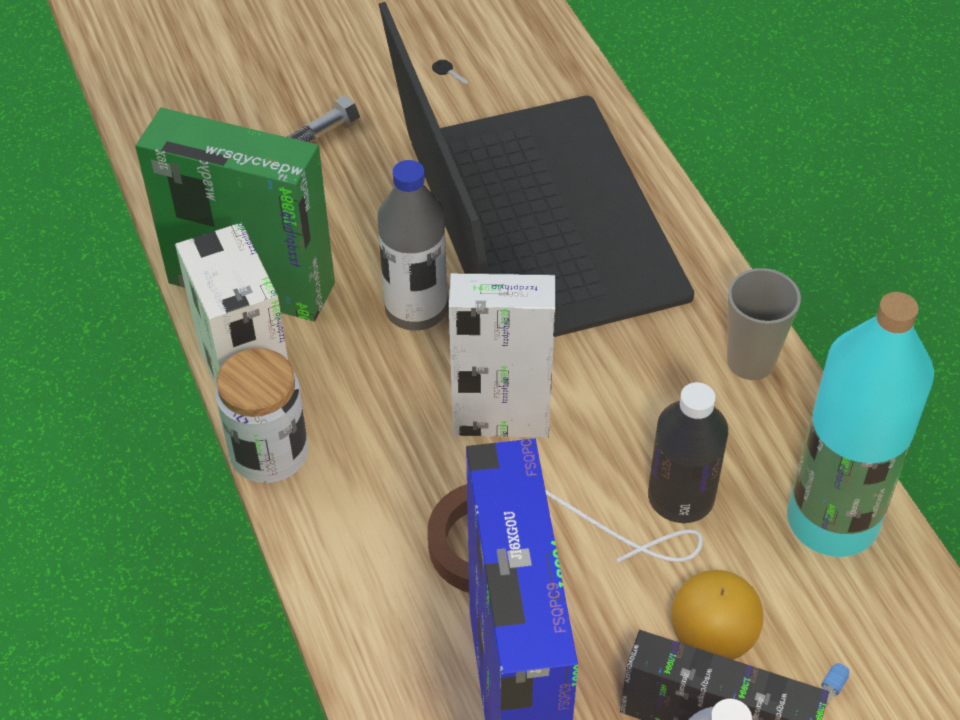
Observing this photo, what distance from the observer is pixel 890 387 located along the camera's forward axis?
1307 millimetres

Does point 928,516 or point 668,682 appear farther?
point 928,516

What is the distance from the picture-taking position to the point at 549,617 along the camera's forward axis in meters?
1.158

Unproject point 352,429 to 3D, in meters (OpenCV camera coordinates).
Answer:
(-0.126, 0.069, 1.592)

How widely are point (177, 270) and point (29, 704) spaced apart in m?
0.979

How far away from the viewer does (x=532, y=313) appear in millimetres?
1434

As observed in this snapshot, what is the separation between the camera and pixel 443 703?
1.410 metres

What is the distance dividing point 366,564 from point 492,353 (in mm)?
229

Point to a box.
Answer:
[229,296]

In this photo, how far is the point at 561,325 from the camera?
165.6cm

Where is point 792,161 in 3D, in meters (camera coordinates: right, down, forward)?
(0.593, -0.377, 3.055)

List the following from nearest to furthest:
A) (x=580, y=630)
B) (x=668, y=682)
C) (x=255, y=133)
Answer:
(x=668, y=682), (x=580, y=630), (x=255, y=133)

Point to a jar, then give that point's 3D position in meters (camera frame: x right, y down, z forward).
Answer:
(262, 415), at (-0.198, 0.051, 1.466)

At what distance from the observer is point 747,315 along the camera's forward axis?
1623 millimetres

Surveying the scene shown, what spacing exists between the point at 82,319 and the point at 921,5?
1.814m

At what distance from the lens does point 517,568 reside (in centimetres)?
118.3

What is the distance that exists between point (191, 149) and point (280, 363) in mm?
232

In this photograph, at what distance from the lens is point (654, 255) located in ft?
5.625

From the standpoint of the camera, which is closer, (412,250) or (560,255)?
(412,250)
